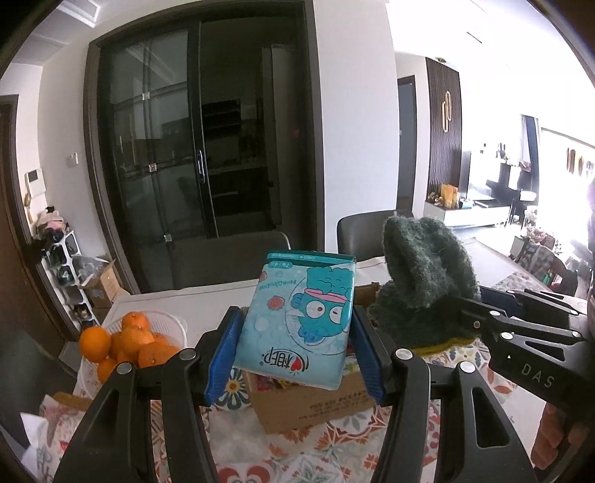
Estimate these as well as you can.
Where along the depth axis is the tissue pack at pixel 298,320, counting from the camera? The tissue pack at pixel 298,320 sits about 10.4 cm away.
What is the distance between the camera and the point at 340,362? I'd estimate 9.3 cm.
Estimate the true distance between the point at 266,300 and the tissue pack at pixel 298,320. I'd say 1.9 cm.
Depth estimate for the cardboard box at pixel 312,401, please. The camera is 22.8 cm from the cardboard box at pixel 312,401.
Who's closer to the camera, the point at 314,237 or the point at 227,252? The point at 227,252 is nearer.
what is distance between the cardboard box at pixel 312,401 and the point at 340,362 It comes to 18.6 cm.
